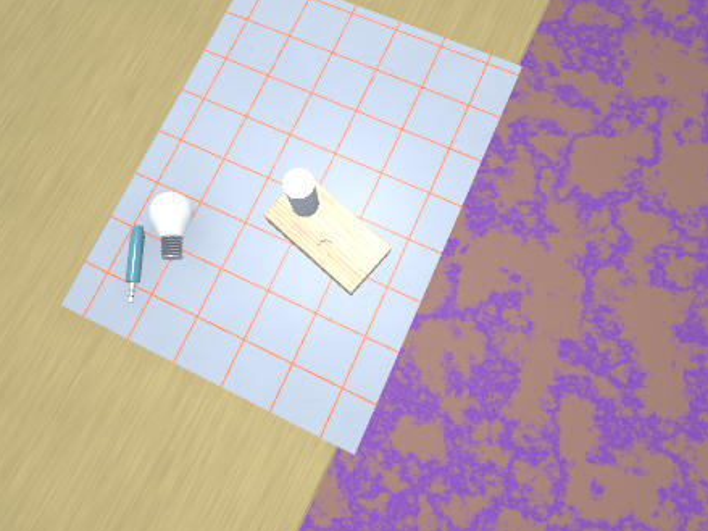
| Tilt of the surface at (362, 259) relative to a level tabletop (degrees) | 0 |
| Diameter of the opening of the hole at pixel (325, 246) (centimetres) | 0.9 |
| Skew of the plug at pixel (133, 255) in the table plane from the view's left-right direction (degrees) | 89 |
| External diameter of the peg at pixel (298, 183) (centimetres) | 1.8 |
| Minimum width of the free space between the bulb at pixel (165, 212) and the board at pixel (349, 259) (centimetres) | 4.8 |
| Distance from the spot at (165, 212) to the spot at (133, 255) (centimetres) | 4.1 |
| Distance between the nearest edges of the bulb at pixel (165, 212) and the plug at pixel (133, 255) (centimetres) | 1.2 |
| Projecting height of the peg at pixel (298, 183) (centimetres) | 3.7 |
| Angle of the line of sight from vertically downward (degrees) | 9 |
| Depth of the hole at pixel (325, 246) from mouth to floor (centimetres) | 0.3 |
